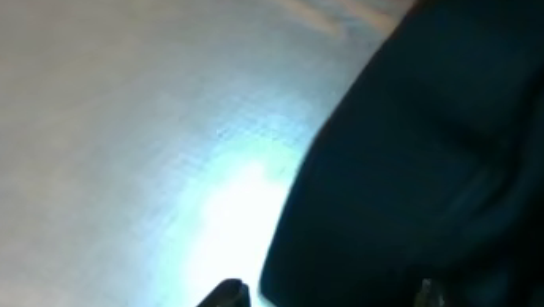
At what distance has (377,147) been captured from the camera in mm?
213

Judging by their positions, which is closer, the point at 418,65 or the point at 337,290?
the point at 418,65

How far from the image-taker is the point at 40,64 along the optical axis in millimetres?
234

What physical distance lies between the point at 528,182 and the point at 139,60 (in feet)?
0.558

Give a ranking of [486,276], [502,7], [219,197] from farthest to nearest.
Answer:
[219,197], [486,276], [502,7]

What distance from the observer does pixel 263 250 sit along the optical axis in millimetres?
245

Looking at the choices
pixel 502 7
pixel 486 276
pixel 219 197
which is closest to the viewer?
pixel 502 7

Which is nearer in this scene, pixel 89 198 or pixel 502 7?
pixel 502 7

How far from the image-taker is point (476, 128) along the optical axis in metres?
0.200

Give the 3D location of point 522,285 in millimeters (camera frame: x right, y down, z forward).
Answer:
(101, 54, 200)

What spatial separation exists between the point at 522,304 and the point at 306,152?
10.6 cm

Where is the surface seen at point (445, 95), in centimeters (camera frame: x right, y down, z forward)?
(7.0, -2.3, 20.1)

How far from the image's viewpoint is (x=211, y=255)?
250 mm

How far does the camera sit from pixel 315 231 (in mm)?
226

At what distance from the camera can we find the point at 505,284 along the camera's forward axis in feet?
0.681

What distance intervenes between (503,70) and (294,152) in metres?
0.094

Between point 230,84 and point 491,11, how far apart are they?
0.363 ft

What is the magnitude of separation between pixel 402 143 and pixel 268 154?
59 millimetres

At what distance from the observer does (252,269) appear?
0.249m

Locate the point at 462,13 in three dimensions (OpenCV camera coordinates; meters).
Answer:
(0.074, -0.055, 0.190)

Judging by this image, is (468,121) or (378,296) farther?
(378,296)

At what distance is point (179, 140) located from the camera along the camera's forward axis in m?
0.234
